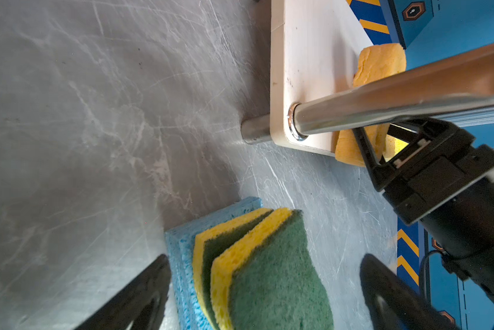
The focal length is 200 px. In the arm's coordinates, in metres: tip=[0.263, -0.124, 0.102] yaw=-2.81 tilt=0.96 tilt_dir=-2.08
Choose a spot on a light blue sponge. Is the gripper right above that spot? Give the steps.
Light blue sponge: at (180, 235)
Spot straight below the gripper: (244, 259)
Offset right in the picture ≈ -0.011 m
Offset up in the picture ≈ 0.005 m
Picture right, in the arm's axes = (cos(yaw), sin(yaw)) = (cos(-2.81), sin(-2.81)) = (-0.946, -0.326)
Picture up, in the arm's axes = (-sin(yaw), cos(yaw)) = (0.326, -0.946)
Move = offset right × picture right + offset up × picture up = -0.011 × (-0.946, -0.326) + 0.005 × (0.326, -0.946) = (0.012, -0.001) m
New position = tip + move = (0.263, -0.124) + (0.012, -0.001) = (0.275, -0.125) m
Distance to move = √(0.012² + (-0.001)²) = 0.012 m
Lined up (within 0.02 m)? 0.012 < 0.02, so yes
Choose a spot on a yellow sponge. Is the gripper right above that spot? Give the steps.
Yellow sponge: at (381, 62)
Spot straight below the gripper: (244, 259)
Offset right in the picture ≈ 0.128 m
Offset up in the picture ≈ 0.139 m
Picture right, in the arm's axes = (cos(yaw), sin(yaw)) = (cos(-2.81), sin(-2.81)) = (-0.946, -0.326)
Picture up, in the arm's axes = (-sin(yaw), cos(yaw)) = (0.326, -0.946)
Move = offset right × picture right + offset up × picture up = 0.128 × (-0.946, -0.326) + 0.139 × (0.326, -0.946) = (-0.076, -0.173) m
New position = tip + move = (0.263, -0.124) + (-0.076, -0.173) = (0.187, -0.297) m
Distance to move = √((-0.076)² + (-0.173)²) = 0.189 m
Lined up (within 0.02 m)? 0.189 ≥ 0.02, so no
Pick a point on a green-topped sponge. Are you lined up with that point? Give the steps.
Green-topped sponge: at (268, 292)
Spot straight below the gripper: (244, 259)
Offset right in the picture ≈ 0.014 m
Offset up in the picture ≈ -0.018 m
Picture right, in the arm's axes = (cos(yaw), sin(yaw)) = (cos(-2.81), sin(-2.81)) = (-0.946, -0.326)
Picture up, in the arm's axes = (-sin(yaw), cos(yaw)) = (0.326, -0.946)
Move = offset right × picture right + offset up × picture up = 0.014 × (-0.946, -0.326) + (-0.018) × (0.326, -0.946) = (-0.019, 0.012) m
New position = tip + move = (0.263, -0.124) + (-0.019, 0.012) = (0.244, -0.112) m
Distance to move = √((-0.019)² + 0.012²) = 0.022 m
Lined up (within 0.02 m)? 0.022 ≥ 0.02, so no
